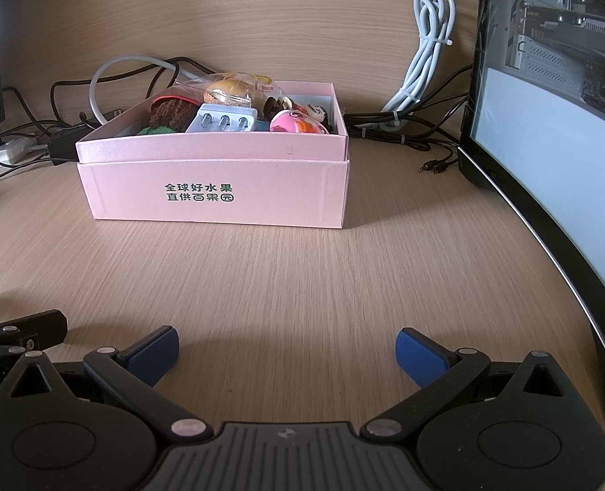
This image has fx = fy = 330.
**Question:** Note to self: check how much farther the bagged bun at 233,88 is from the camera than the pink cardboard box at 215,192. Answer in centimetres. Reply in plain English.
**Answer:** Relative to the pink cardboard box at 215,192, the bagged bun at 233,88 is further back by 5.0 cm.

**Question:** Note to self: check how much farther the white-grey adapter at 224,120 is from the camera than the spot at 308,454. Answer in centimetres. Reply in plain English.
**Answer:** Relative to the spot at 308,454, the white-grey adapter at 224,120 is further back by 19.2 cm.

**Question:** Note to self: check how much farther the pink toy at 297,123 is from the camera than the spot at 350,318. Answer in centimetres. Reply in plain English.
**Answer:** Relative to the spot at 350,318, the pink toy at 297,123 is further back by 6.3 cm.

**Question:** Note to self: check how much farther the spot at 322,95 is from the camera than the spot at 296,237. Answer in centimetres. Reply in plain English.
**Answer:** Relative to the spot at 296,237, the spot at 322,95 is further back by 10.5 cm.

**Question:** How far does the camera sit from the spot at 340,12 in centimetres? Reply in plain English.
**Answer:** The camera sees the spot at 340,12 at a depth of 31.0 cm.

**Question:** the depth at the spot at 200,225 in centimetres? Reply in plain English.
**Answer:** Seen from the camera, the spot at 200,225 lies at a depth of 22.5 cm.

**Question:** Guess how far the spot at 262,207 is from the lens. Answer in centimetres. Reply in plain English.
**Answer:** The estimated depth of the spot at 262,207 from the camera is 21.6 cm.

